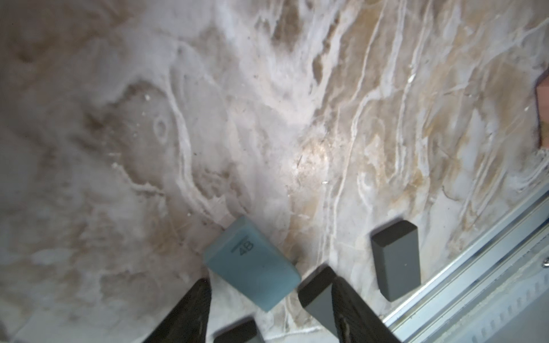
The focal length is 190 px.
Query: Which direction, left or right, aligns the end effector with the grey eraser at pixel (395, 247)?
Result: right
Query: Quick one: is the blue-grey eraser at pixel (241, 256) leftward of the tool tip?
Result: Yes.
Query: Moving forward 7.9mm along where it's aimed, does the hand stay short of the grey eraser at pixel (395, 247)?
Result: Yes.
